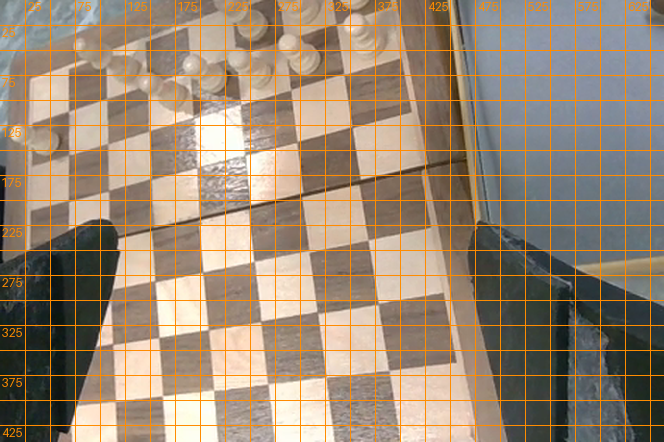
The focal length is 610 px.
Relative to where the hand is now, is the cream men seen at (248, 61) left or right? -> Left.
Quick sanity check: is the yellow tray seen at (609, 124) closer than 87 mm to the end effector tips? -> No.
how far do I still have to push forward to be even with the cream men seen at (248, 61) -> 165 mm.
